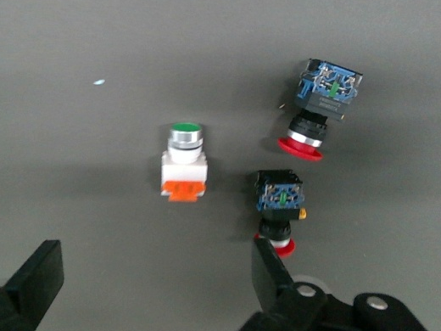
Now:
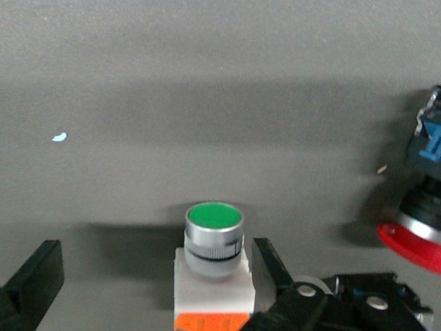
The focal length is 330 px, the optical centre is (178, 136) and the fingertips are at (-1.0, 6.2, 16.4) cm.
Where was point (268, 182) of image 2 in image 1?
[217, 111]
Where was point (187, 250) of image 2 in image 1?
[169, 147]
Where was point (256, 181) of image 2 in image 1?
[210, 111]
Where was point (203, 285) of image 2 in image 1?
[179, 165]
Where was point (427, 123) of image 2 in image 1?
[303, 79]
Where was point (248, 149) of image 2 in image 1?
[206, 92]
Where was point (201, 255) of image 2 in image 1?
[177, 147]
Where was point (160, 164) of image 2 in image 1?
[156, 99]
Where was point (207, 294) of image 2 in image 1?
[181, 170]
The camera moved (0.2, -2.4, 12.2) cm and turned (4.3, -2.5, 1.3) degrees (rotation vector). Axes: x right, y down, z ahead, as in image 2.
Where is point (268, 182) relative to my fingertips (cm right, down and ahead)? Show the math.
Same point in image 1: (217, 111)
Lens distortion: small
Without the rotation = (217, 111) rotated by (-4.3, 2.5, -1.3) degrees = (231, 135)
Shift in y = 135 - 182 = -47 px
Pixels from centre = 135 - 136 = -1 px
Depth = (focal length · move down - pixels from centre · move ahead) / shift = (330 · (-2.4) - (-1) · 12.2) / (-47) = (-792 - (-12.2)) / (-47) = -779.8 / (-47) = 16.6 cm
Right of the camera = (x - centre x) · depth / focal length = (268 - 178) · 16.6 / 330 = 4.5 cm
Down from the camera = (y - centre y) · depth / focal length = (182 - 136) · 16.6 / 330 = 2.3 cm
From the fingertips = (right, down, depth) - fingertips = (4.5, 2.3, 16.6) - (-1.0, 6.2, 16.4) = (5.5, -3.9, 0.2) cm
If I closed now, would that point be between the fingertips? no
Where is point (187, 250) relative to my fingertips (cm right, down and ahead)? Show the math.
Same point in image 1: (169, 147)
Lens distortion: small
Without the rotation = (169, 147) rotated by (-4.3, 2.5, -1.3) degrees = (184, 172)
Shift in y = 172 - 250 = -78 px
Pixels from centre = 172 - 136 = 36 px
Depth = (focal length · move down - pixels from centre · move ahead) / shift = (330 · (-2.4) - 36 · 12.2) / (-78) = (-792 - 439.2) / (-78) = -1231.2 / (-78) = 15.8 cm
Right of the camera = (x - centre x) · depth / focal length = (187 - 178) · 15.8 / 330 = 0.4 cm
Down from the camera = (y - centre y) · depth / focal length = (250 - 136) · 15.8 / 330 = 5.5 cm
From the fingertips = (right, down, depth) - fingertips = (0.4, 5.5, 15.8) - (-1.0, 6.2, 16.4) = (1.4, -0.7, -0.6) cm
If I closed now, would that point be between the fingertips? yes
